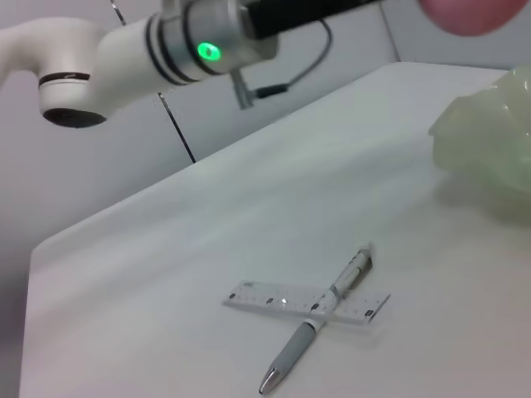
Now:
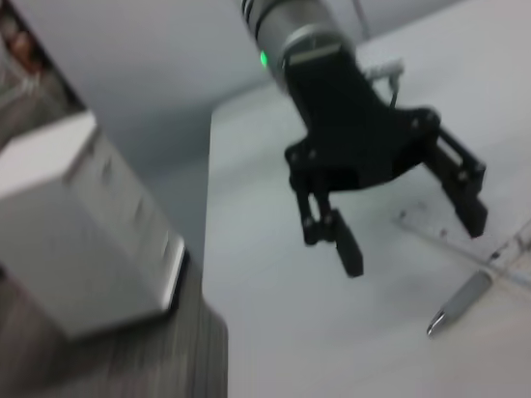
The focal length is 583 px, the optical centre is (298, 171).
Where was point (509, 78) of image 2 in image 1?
[316, 173]
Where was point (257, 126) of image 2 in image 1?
[83, 254]
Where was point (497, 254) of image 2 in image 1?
[316, 305]
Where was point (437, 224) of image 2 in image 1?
[263, 297]
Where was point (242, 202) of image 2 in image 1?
[66, 325]
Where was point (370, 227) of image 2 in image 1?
[201, 315]
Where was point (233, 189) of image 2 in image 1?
[55, 316]
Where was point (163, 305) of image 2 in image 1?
out of view
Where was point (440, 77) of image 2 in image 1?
[259, 182]
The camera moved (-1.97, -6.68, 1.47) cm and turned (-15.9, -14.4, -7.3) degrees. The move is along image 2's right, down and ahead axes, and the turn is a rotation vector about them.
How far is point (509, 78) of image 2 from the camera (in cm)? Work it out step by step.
Same point in image 1: (316, 173)
Lens distortion: small
Corrected for the turn = (316, 173) rotated by (15.9, 14.4, 7.3) degrees = (482, 16)
Disparity in y = 16 - 78 = -62 px
Pixels from centre = 16 - 171 = -155 px
Depth = (focal length * move down - pixels from centre * move ahead) / disparity = (583 * (-6.68) - (-155) * 1.47) / (-62) = (-3894.44 - (-227.85)) / (-62) = -3666.59 / (-62) = 59.1 cm
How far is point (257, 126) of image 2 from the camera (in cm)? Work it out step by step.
Same point in image 1: (83, 254)
Lens distortion: small
Corrected for the turn = (83, 254) rotated by (15.9, 14.4, 7.3) degrees = (240, 73)
Disparity in y = 73 - 126 = -53 px
Pixels from centre = 73 - 171 = -98 px
Depth = (focal length * move down - pixels from centre * move ahead) / disparity = (583 * (-6.68) - (-98) * 1.47) / (-53) = (-3894.44 - (-144.06)) / (-53) = -3750.38 / (-53) = 70.8 cm
